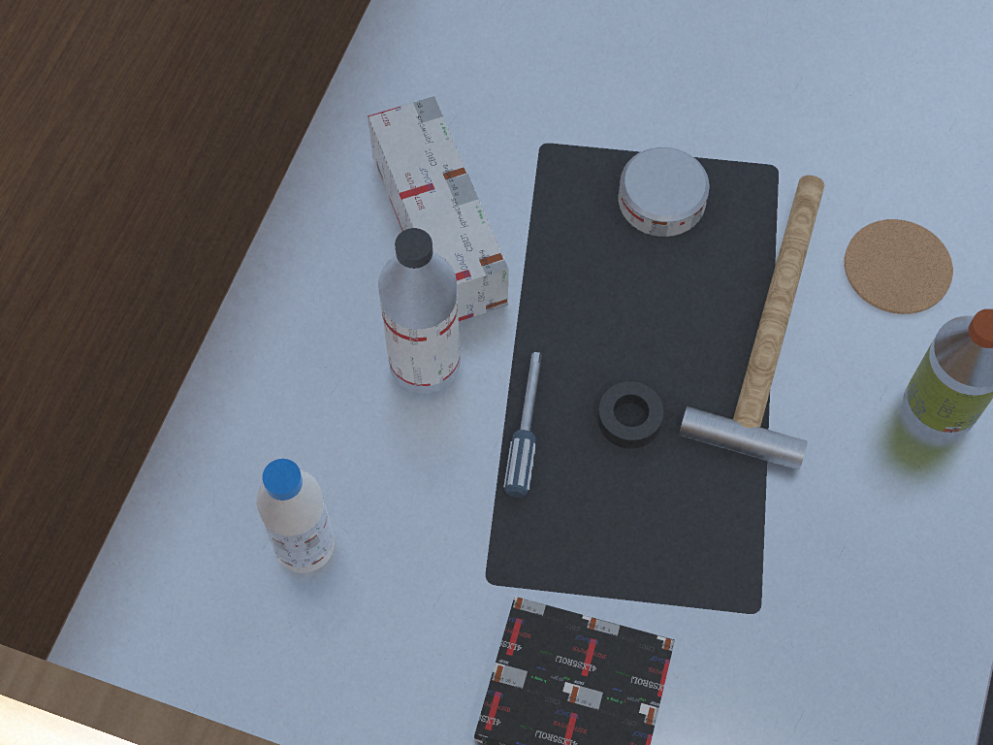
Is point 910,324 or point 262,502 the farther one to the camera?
point 910,324

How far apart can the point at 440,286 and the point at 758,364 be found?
314 millimetres

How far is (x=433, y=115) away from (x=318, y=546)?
0.431 meters

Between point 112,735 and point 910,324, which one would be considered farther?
point 910,324

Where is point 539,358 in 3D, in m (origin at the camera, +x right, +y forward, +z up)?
(0.039, 1.361, 0.013)

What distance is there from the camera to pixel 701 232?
143.7 cm

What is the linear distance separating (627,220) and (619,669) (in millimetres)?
445

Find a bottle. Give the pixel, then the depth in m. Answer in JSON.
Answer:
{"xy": [420, 314], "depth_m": 1.229}

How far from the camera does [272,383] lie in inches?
53.73

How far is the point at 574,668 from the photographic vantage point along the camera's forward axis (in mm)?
1224

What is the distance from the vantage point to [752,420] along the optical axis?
1321 mm

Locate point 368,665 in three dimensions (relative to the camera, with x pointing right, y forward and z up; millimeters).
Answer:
(-107, 1248, -246)

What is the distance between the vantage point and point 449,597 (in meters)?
1.275

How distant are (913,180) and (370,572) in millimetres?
656

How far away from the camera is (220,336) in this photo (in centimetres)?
138.6

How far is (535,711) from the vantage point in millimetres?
1208

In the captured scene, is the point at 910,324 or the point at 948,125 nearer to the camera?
the point at 910,324

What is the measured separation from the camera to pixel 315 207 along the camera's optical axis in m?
1.449
